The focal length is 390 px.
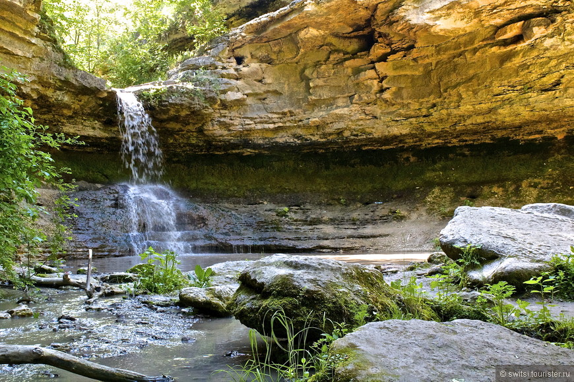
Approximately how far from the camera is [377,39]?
1322 centimetres

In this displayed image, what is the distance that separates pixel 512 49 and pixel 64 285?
44.6 ft

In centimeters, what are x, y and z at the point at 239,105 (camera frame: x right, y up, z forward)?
(-180, 321, 1464)

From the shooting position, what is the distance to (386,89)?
14.2m

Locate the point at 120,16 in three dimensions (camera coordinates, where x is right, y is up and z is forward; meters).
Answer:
(-9.77, 10.24, 22.83)

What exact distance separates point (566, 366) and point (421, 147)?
608 inches

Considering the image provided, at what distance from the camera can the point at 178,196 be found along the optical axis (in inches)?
623

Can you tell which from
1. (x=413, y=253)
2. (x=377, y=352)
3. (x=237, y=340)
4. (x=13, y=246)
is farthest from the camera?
(x=413, y=253)

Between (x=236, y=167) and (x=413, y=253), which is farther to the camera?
(x=236, y=167)

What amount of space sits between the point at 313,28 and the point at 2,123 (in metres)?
11.7

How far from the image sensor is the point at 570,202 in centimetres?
1301

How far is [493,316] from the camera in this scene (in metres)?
2.49

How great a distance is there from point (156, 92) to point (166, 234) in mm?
5110

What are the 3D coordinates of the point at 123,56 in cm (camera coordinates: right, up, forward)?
(-749, 613, 1778)

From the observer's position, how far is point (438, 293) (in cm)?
287

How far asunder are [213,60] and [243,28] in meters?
1.56

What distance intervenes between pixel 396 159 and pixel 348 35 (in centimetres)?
554

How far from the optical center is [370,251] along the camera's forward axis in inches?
440

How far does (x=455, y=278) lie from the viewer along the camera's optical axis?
4.03 meters

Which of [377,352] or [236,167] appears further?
[236,167]

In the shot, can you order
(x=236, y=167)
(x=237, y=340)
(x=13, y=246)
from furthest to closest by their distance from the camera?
(x=236, y=167), (x=13, y=246), (x=237, y=340)

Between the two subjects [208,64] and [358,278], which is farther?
[208,64]

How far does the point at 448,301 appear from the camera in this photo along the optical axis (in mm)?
2797
